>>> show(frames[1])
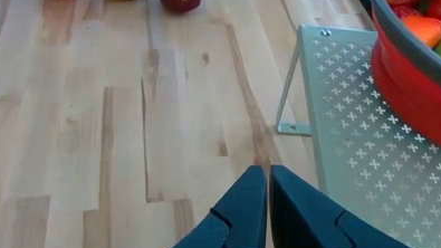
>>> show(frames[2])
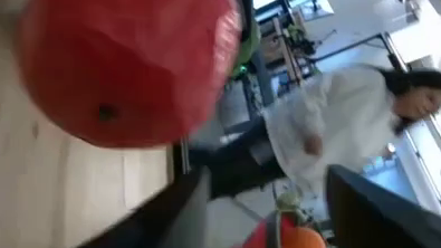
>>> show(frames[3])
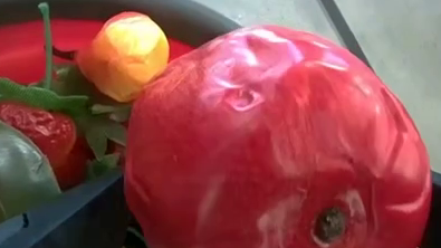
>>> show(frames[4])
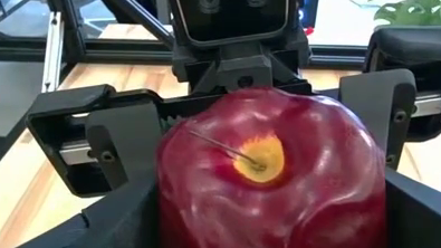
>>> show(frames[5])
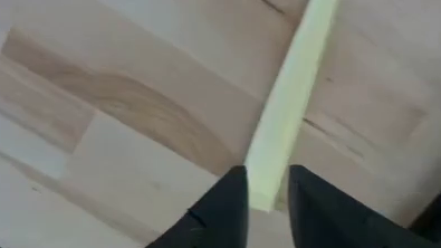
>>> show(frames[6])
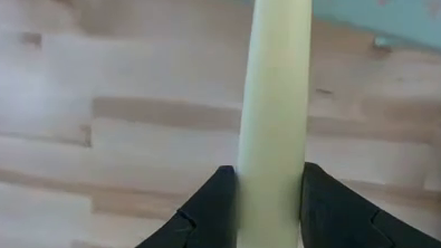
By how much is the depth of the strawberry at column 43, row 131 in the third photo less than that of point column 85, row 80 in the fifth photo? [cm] 6
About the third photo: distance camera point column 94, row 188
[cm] 9
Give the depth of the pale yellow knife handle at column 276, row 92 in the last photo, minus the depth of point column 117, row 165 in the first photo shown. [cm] -27
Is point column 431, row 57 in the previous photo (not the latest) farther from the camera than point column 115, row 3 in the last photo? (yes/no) no
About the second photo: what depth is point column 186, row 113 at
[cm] 12
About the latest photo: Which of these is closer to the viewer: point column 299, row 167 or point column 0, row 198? point column 299, row 167
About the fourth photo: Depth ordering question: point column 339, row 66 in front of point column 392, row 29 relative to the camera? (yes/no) no
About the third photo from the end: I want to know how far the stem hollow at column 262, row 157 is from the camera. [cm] 8
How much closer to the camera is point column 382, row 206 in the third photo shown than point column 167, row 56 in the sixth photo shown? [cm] 20
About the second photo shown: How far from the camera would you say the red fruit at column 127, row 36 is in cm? 11
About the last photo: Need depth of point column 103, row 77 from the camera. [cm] 29
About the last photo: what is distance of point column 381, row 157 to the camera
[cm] 25
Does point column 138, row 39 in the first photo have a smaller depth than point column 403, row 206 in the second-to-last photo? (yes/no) no
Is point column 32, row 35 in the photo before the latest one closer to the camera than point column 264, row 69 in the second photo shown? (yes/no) yes
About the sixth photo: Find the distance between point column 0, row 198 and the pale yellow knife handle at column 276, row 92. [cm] 32
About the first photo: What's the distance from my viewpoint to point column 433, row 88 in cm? 20
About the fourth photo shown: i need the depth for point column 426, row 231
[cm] 7
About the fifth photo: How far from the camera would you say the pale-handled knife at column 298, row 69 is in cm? 16
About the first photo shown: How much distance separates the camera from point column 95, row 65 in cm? 45
